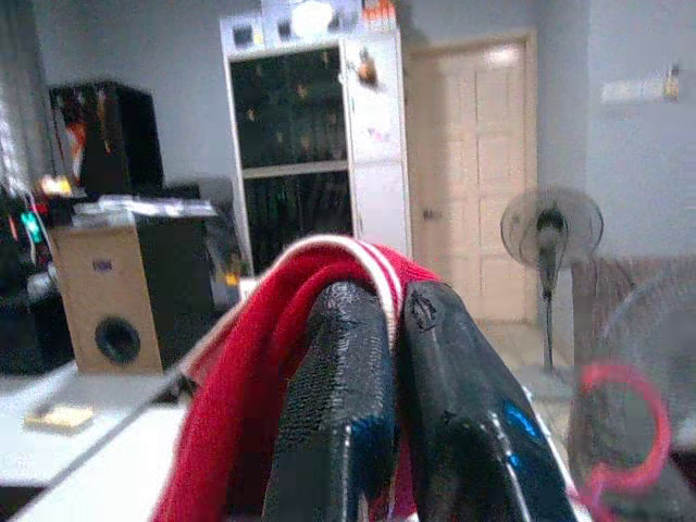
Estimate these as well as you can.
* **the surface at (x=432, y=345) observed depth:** 6.8 cm
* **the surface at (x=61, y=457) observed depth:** 71.4 cm
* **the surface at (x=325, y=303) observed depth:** 7.9 cm
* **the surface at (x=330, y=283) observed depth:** 9.1 cm
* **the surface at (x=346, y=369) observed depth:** 6.3 cm
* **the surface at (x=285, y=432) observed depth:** 6.0 cm
